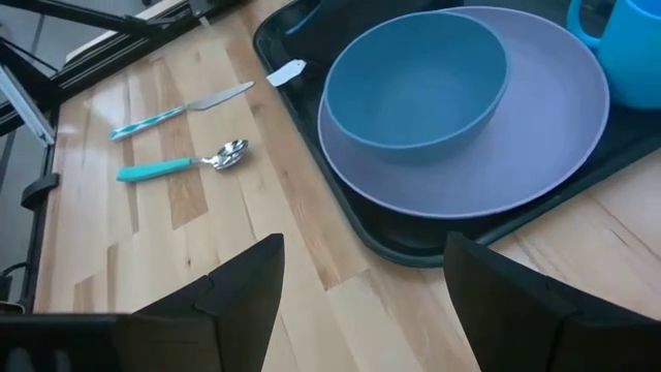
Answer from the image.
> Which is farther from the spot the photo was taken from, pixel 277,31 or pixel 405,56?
pixel 277,31
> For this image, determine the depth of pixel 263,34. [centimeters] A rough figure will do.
50 centimeters
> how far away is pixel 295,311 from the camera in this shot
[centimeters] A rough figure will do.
29 centimeters
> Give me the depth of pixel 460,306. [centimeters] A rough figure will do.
9 centimeters
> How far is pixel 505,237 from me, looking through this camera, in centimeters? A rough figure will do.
27 centimeters
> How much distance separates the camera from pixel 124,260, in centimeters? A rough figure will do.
37 centimeters
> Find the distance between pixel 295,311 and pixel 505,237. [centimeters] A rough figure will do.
18 centimeters
